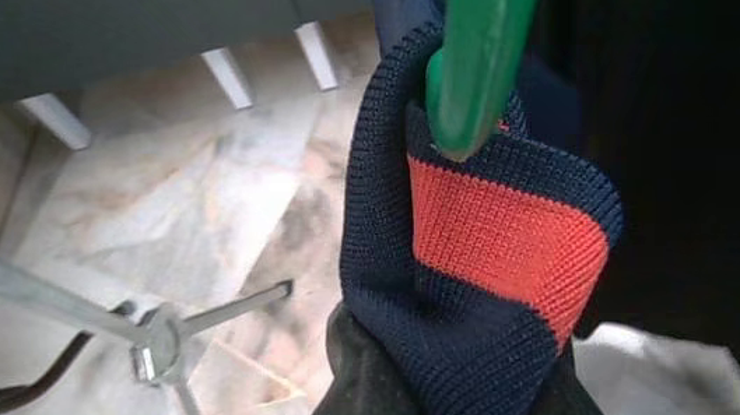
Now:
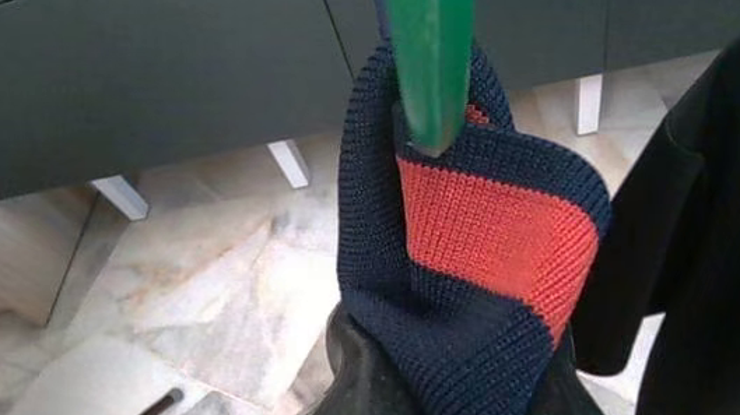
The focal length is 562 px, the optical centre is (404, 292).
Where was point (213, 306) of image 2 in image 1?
[161, 225]
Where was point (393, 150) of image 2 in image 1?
on the gripper
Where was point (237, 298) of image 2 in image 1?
[184, 215]
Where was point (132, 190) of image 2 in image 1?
[73, 119]
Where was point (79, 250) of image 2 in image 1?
[21, 183]
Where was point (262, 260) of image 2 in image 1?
[208, 178]
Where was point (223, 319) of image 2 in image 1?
[171, 236]
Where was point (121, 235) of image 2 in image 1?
[63, 165]
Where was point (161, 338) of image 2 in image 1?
[111, 258]
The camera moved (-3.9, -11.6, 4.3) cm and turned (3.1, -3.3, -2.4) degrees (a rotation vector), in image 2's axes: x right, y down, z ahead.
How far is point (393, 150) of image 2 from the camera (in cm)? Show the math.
In image 1: it moves with the camera, so can't triangulate
Depth ≈ 8.0 cm
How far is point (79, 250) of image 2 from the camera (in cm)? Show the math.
In image 1: (21, 183)
Lens distortion: too large to triangulate
Depth ≈ 122.2 cm
